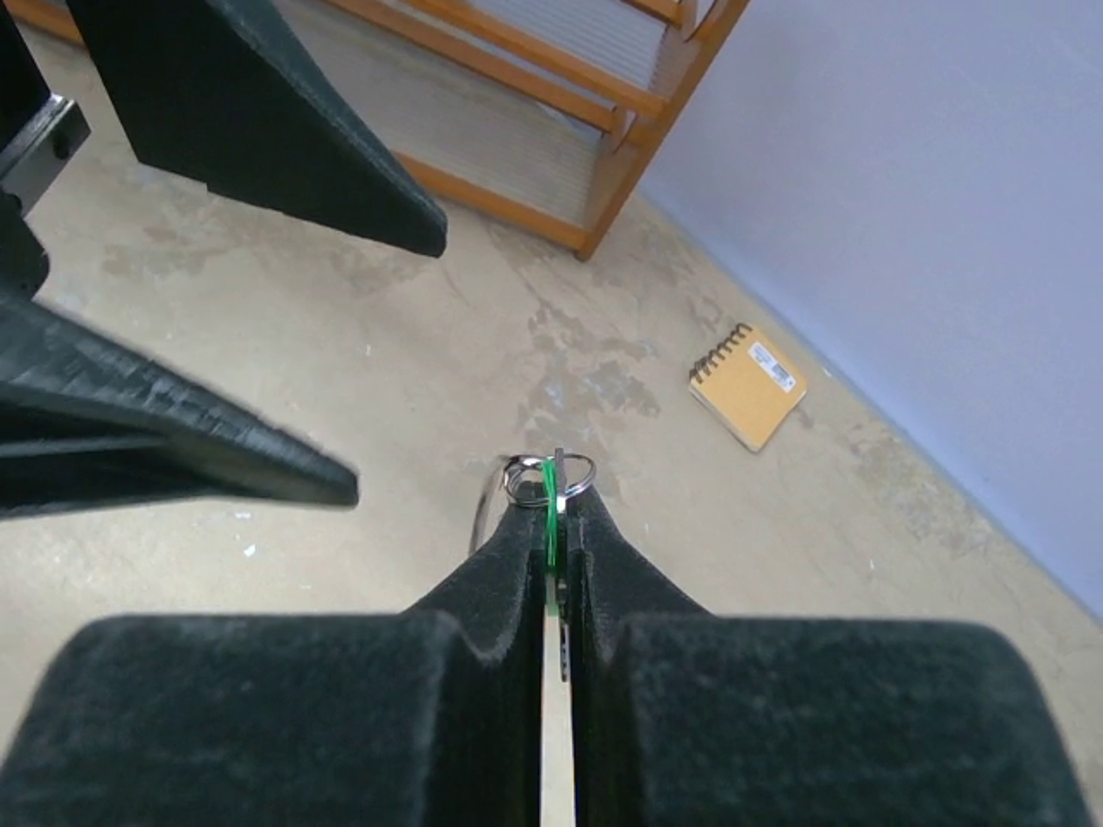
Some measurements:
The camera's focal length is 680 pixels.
- What's the tan notebook's width (centimeters)?
- 8.4cm
